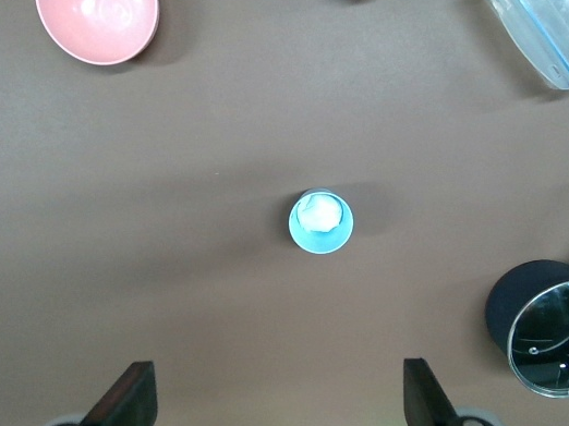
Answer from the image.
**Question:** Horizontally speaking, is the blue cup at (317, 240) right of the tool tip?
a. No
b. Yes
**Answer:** b.

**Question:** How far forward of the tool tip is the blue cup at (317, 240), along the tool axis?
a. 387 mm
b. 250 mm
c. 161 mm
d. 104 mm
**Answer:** a.

